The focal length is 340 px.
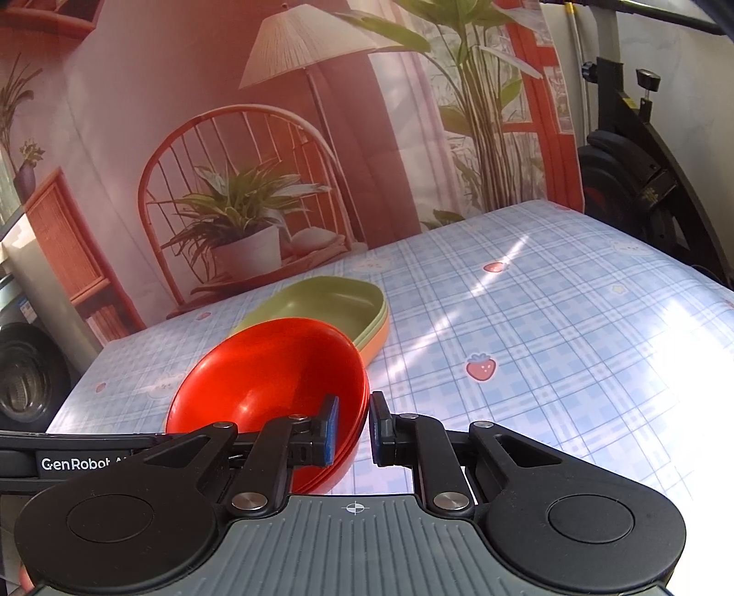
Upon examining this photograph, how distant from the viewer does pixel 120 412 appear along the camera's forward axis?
37.7cm

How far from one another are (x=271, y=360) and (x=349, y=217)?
1.612ft

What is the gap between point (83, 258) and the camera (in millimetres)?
598

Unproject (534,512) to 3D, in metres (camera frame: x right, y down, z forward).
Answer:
(0.033, 0.035, 0.048)

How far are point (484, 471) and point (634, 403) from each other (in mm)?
200

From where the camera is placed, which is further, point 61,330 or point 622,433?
point 61,330

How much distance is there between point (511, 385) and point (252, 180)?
537mm

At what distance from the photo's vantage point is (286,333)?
0.616ft

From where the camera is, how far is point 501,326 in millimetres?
293

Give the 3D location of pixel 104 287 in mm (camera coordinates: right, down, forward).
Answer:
(-574, -75, 642)

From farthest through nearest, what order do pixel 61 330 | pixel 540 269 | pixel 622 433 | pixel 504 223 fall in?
1. pixel 61 330
2. pixel 504 223
3. pixel 540 269
4. pixel 622 433

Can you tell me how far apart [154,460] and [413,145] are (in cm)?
62.1

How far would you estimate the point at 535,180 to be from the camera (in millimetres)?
579

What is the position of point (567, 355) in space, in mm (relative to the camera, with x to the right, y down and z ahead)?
(173, 28, 238)

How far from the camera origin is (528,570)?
36 mm

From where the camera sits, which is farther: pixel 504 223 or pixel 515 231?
pixel 504 223

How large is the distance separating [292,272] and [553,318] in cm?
50.4

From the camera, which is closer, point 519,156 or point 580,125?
point 519,156

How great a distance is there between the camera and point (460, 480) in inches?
2.47

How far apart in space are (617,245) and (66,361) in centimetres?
181.0

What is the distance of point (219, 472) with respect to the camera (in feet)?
0.239

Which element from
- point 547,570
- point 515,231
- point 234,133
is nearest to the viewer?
point 547,570

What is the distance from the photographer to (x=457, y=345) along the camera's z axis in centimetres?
29.2
